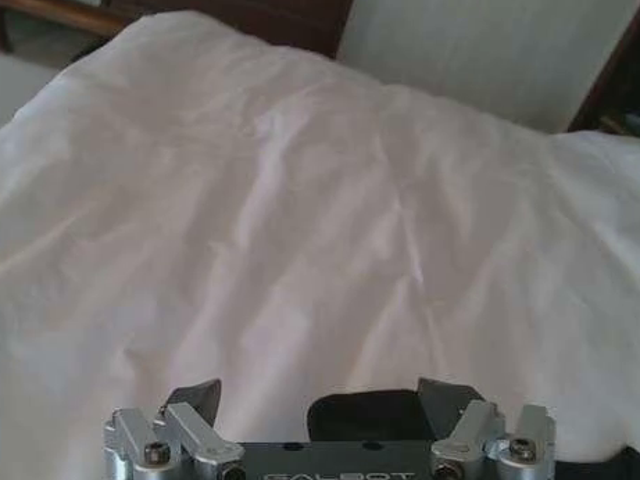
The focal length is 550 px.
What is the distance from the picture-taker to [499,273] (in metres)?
0.64

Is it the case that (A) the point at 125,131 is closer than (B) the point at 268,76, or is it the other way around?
(A) the point at 125,131

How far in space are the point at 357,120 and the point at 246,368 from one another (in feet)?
2.07

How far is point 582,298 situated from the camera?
0.65m

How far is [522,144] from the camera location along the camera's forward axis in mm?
1207

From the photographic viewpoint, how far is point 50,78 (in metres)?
1.19

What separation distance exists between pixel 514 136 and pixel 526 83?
224.8 cm

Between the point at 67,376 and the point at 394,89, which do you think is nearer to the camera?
the point at 67,376

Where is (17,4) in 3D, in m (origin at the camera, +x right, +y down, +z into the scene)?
(-0.676, -0.526, 1.211)

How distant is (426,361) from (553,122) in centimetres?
329.8

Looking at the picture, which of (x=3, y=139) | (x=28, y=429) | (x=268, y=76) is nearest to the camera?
(x=28, y=429)

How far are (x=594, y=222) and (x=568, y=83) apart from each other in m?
2.71

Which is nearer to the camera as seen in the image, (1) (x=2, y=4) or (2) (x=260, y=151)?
(2) (x=260, y=151)

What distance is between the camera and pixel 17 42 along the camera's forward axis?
249.1 cm

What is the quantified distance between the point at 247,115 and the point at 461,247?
0.39 meters

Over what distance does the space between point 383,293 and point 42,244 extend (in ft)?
0.98

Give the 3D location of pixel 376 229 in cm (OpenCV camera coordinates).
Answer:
(6.4, -1.1, 62.6)

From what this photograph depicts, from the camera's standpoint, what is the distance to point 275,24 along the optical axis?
263.4cm

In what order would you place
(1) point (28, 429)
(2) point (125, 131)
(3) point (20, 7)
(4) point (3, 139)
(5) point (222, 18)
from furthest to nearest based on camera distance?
1. (5) point (222, 18)
2. (3) point (20, 7)
3. (2) point (125, 131)
4. (4) point (3, 139)
5. (1) point (28, 429)

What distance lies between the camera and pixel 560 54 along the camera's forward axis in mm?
3187

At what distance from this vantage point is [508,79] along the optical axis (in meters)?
3.25

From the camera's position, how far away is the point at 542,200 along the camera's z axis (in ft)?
2.96

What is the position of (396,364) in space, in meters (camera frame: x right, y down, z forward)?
(0.061, 0.100, 0.439)
